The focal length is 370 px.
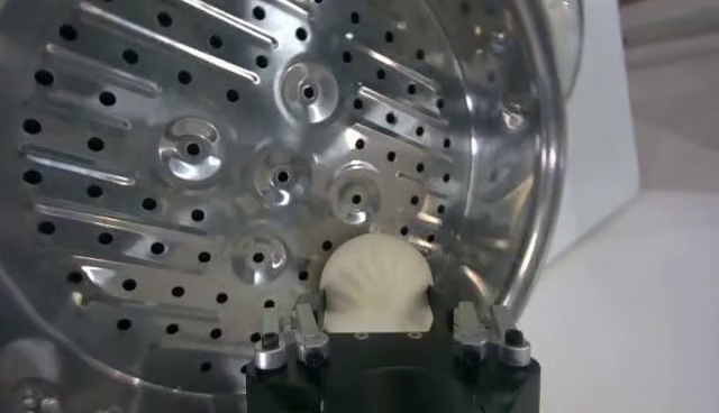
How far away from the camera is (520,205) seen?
23.7 cm

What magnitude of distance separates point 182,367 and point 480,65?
25.6 cm

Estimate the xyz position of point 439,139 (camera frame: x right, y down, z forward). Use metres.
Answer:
(0.054, -0.051, 0.257)

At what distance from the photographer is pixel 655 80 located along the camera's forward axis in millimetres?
935

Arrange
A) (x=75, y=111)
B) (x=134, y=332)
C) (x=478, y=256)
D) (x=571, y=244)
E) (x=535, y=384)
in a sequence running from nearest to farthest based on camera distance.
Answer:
(x=535, y=384), (x=75, y=111), (x=134, y=332), (x=478, y=256), (x=571, y=244)

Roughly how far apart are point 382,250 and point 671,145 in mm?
749

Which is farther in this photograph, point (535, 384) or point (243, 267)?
point (243, 267)

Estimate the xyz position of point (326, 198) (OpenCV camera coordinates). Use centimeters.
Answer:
(-2.3, -1.0, 23.3)

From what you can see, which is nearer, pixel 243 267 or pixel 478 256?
pixel 243 267

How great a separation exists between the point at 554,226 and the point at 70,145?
26.7 cm

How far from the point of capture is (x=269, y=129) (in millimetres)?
212

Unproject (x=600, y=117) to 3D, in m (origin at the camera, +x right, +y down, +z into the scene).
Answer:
(0.352, -0.142, 0.543)

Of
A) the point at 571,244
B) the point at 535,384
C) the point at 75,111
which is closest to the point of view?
the point at 535,384

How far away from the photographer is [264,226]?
0.732 feet

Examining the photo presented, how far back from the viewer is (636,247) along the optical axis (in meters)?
0.526

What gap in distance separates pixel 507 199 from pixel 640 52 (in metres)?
1.203

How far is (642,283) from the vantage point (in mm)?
474

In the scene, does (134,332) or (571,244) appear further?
(571,244)

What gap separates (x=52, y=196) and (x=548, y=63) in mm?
258

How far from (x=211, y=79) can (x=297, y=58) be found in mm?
48

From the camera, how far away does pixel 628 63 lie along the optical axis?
3.589 ft

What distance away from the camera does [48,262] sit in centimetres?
17.9

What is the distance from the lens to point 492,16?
7.69 inches
